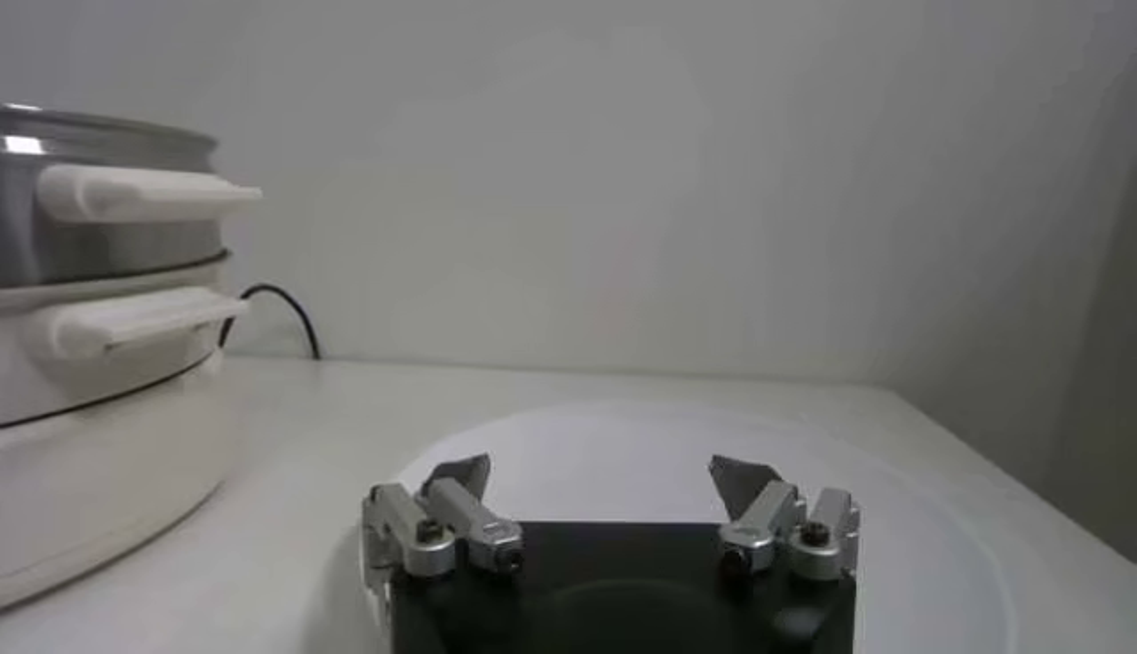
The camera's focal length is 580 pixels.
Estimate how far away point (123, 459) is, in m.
0.30
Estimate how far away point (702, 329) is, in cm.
63.4
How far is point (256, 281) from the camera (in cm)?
65.6
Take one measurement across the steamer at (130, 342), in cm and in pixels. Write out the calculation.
Actual size ~ 21.8 cm
Edges: (130, 121), (130, 546)
Size in pixels = 546 - 121 = 425 px
